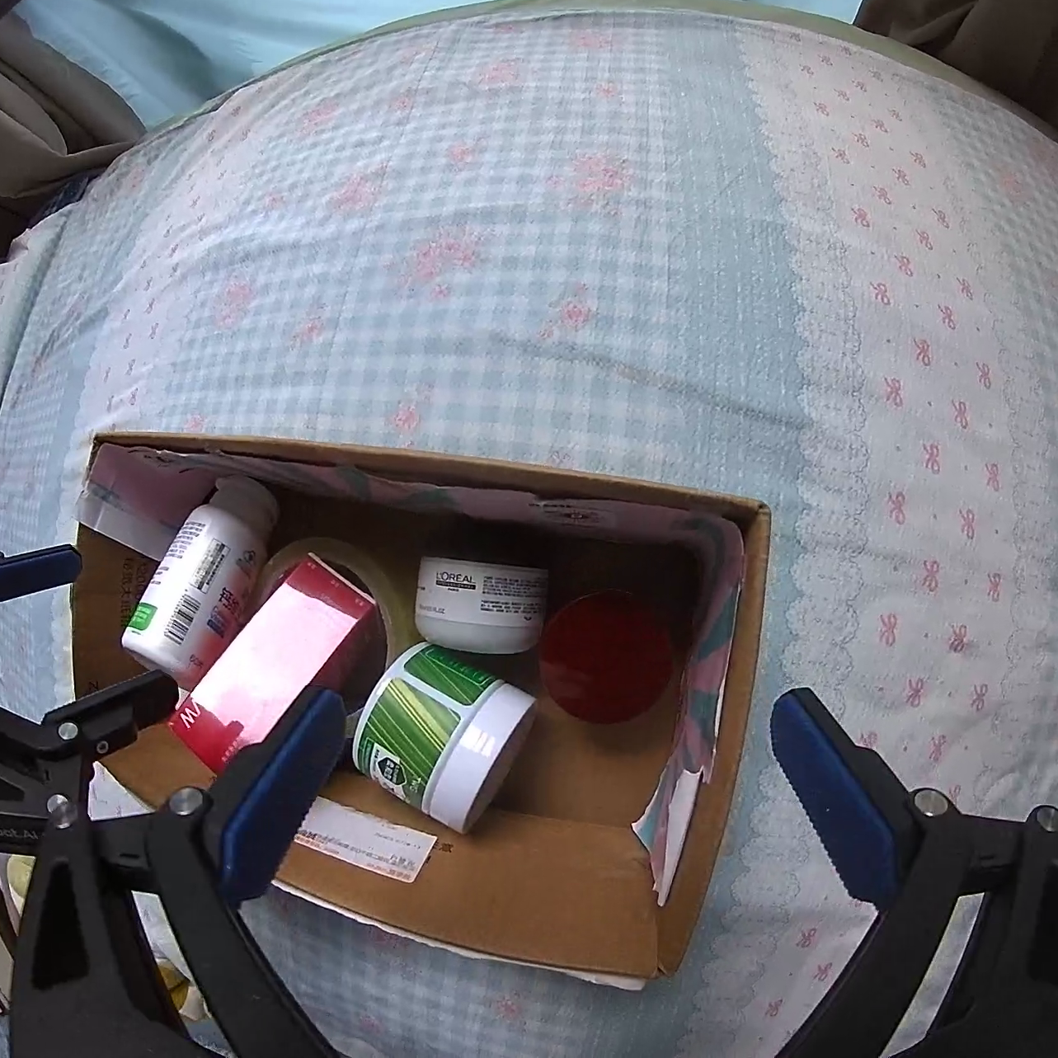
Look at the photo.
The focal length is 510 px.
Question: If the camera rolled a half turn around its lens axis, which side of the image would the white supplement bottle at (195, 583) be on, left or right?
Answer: right

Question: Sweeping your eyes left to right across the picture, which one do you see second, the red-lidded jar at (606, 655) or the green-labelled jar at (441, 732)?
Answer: the red-lidded jar

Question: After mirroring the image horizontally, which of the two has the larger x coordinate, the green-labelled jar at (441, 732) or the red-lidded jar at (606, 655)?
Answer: the green-labelled jar

